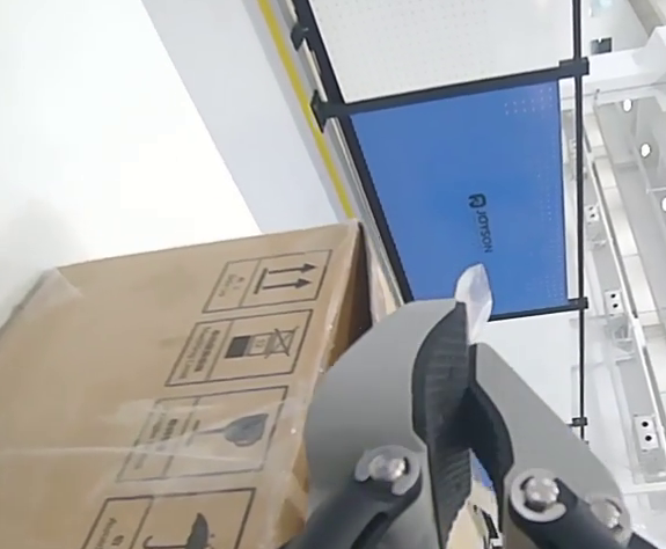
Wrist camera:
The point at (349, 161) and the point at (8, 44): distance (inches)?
101.1 inches

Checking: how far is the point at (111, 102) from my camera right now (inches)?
14.8 inches

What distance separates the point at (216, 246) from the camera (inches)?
10.7 inches

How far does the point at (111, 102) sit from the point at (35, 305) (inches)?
5.8 inches

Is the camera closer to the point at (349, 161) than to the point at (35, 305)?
nope

